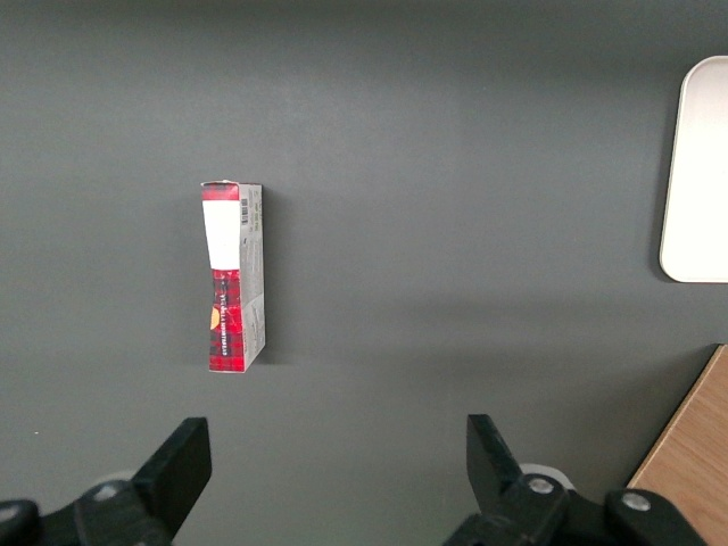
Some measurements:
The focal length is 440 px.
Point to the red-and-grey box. [233, 278]
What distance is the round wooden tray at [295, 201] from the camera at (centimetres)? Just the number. Can't see any round wooden tray.
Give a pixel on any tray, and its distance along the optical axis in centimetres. [696, 171], 52.6 centimeters
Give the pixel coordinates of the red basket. Not in view.
